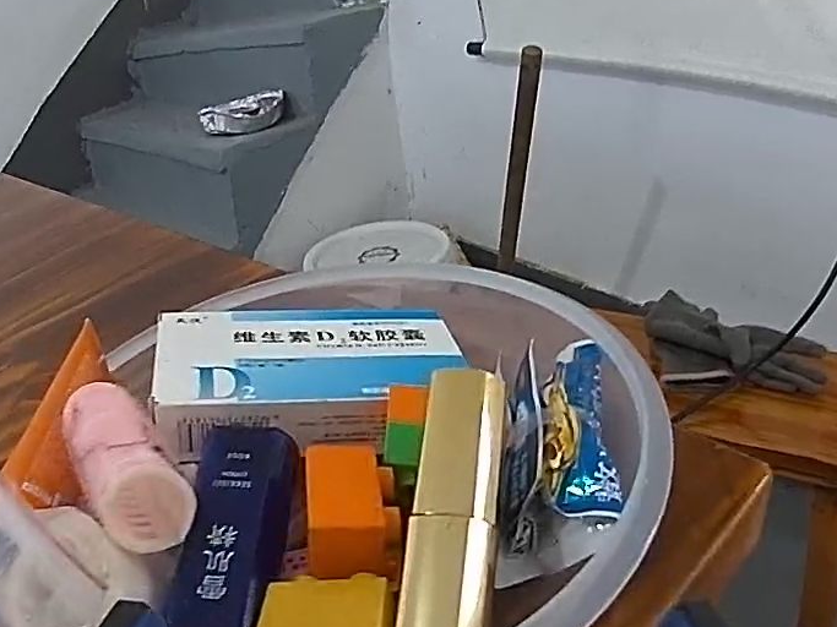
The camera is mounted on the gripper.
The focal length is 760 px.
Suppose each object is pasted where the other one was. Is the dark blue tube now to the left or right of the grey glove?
Right.
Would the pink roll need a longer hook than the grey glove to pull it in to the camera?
No.
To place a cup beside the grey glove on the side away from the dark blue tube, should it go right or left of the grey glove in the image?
Right.
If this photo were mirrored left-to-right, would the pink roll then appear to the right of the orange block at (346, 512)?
Yes.
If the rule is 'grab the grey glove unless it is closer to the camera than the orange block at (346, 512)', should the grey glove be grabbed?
Yes.
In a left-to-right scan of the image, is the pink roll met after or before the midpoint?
Before.
